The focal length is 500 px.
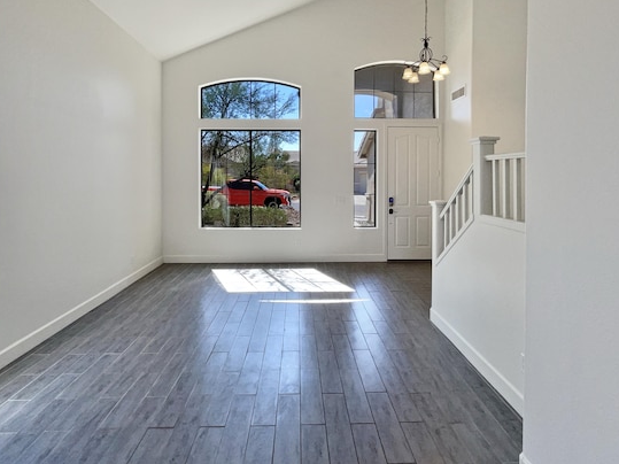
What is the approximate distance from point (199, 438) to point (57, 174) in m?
3.01

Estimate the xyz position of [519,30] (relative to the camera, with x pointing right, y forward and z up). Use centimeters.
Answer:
(295, 710, 283)

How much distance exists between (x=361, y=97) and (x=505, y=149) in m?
2.59

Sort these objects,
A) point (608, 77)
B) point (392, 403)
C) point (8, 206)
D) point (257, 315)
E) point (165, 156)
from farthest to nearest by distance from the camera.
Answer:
point (165, 156) → point (257, 315) → point (8, 206) → point (392, 403) → point (608, 77)

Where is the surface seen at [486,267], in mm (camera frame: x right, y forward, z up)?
(1218, 3429, -243)

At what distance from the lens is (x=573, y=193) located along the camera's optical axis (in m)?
1.71

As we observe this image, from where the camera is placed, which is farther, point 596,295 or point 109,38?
point 109,38

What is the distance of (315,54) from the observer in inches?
326

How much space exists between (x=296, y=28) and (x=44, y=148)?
208 inches

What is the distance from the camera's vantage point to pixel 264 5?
737 cm

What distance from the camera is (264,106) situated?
840 cm

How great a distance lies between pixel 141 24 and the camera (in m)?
6.23

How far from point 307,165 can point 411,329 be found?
14.6 feet

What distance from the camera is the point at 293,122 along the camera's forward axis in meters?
8.33

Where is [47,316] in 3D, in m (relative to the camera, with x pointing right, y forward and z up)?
(-2.23, 4.17, -0.72)

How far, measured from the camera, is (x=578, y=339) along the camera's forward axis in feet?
5.52

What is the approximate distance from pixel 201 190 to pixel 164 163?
73 cm

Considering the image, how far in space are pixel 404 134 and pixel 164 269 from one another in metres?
4.54

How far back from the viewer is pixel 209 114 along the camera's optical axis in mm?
8355

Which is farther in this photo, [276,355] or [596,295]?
[276,355]

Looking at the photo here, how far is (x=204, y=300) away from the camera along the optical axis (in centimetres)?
563

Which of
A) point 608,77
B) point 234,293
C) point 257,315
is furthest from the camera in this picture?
point 234,293

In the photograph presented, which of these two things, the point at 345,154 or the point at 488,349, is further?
the point at 345,154
